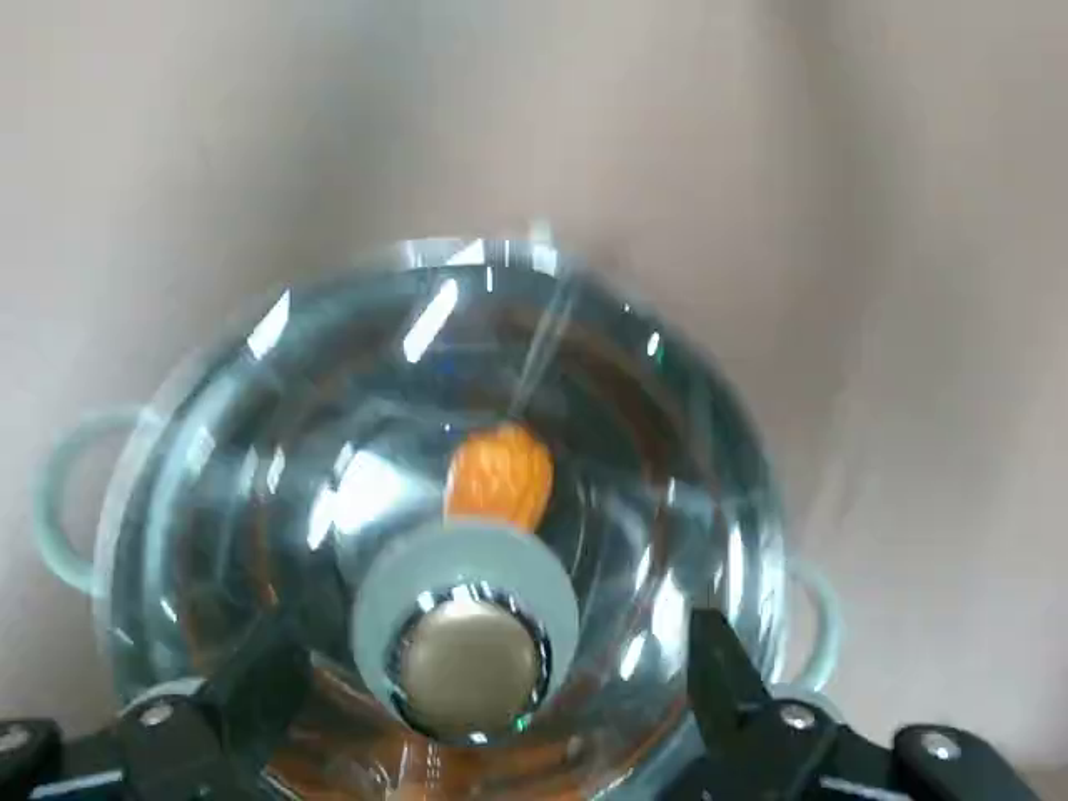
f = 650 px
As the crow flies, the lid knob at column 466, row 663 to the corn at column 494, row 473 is 11.2 cm.
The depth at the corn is 27.5 cm.
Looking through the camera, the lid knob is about 17.0 cm away.
